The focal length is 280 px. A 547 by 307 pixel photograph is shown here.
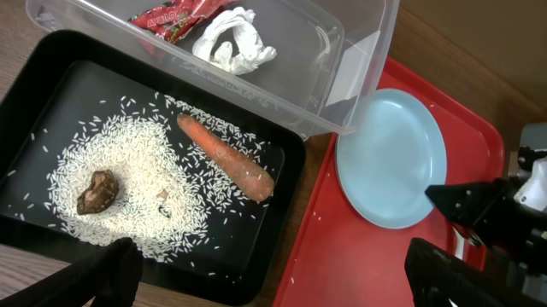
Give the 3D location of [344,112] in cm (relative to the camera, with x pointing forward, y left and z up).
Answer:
(28.3, -7.2, 4.3)

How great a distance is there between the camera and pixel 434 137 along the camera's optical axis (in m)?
0.412

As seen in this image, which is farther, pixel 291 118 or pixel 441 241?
pixel 441 241

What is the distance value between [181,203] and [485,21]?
499 mm

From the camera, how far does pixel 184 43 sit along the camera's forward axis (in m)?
0.307

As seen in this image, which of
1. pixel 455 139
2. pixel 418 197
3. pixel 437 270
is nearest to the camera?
pixel 437 270

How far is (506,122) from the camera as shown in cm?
48.4

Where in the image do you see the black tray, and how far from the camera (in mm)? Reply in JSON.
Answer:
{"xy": [286, 184], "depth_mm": 320}

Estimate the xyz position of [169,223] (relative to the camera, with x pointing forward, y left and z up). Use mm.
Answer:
(291, 110, -72)

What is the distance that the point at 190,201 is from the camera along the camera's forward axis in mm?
300

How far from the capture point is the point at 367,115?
382 millimetres

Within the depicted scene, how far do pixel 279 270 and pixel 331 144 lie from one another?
0.168 meters

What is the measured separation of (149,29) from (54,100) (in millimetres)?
118

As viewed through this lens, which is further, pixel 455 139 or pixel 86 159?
pixel 455 139

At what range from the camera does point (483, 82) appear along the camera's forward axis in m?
0.477

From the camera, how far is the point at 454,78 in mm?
455

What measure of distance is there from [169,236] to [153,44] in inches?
7.40

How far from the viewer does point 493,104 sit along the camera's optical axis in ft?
1.570
